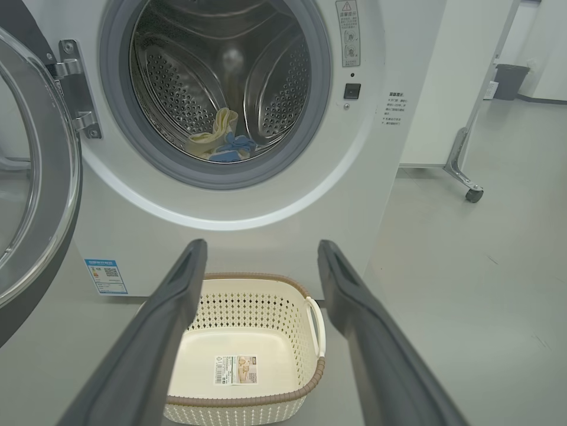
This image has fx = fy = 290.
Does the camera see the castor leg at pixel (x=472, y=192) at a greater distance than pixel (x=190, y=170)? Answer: Yes.
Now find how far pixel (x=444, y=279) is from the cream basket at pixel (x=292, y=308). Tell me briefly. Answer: Roughly 47.0 cm.
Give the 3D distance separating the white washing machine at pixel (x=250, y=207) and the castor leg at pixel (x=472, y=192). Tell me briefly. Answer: Straight line: 100.7 cm.
